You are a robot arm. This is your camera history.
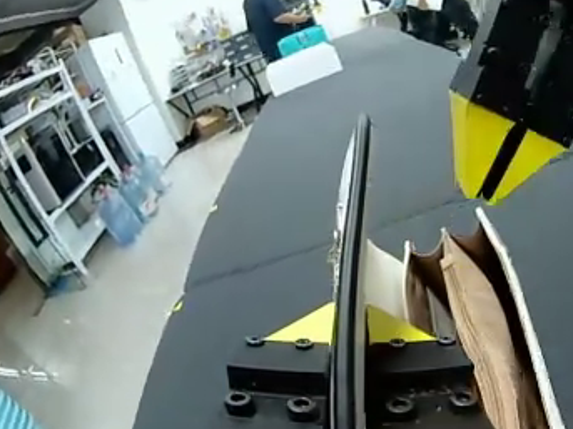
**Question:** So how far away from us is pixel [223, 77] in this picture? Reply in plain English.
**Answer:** Close to 4724 mm.

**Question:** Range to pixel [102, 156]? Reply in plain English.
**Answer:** Roughly 3671 mm.

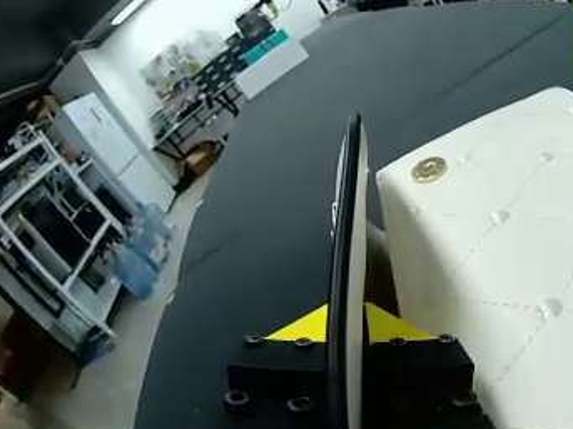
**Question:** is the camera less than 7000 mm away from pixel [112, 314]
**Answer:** yes

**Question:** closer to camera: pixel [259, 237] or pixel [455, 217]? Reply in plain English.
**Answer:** pixel [455, 217]

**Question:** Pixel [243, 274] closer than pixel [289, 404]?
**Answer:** no

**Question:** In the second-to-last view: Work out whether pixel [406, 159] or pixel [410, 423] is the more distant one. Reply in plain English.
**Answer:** pixel [406, 159]

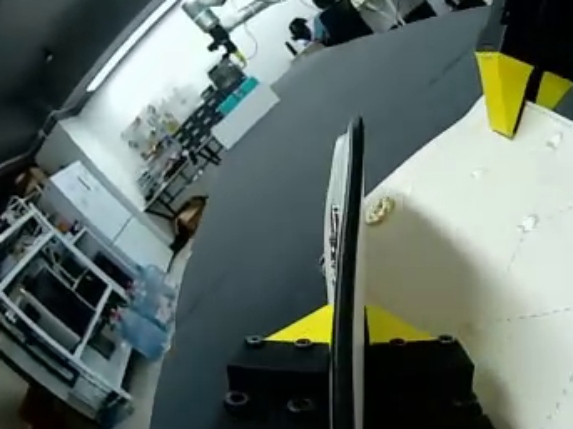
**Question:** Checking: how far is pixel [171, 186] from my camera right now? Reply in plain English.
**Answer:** It's roughly 5013 mm from the lens.

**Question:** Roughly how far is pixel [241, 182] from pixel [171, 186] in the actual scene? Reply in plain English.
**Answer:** I get 4511 mm.

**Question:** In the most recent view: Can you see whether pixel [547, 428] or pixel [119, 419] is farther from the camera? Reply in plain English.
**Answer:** Pixel [119, 419] lies farther out.

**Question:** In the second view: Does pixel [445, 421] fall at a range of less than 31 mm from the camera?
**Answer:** no

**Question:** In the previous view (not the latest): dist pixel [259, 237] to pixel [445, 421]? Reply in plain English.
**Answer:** It's about 350 mm.

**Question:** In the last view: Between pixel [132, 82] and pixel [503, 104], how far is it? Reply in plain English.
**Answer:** approx 5696 mm

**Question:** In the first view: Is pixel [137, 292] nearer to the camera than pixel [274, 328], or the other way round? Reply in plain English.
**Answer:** pixel [274, 328]

